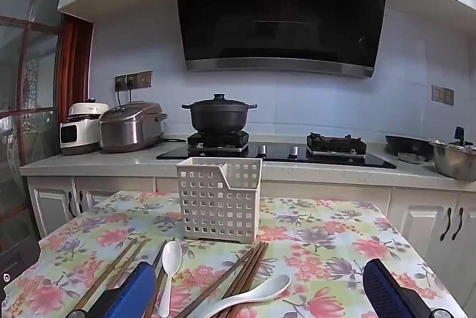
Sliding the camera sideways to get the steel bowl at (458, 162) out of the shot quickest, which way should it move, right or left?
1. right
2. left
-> 2
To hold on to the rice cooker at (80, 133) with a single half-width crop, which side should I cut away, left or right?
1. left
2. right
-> 2
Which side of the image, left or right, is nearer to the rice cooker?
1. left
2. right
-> 1
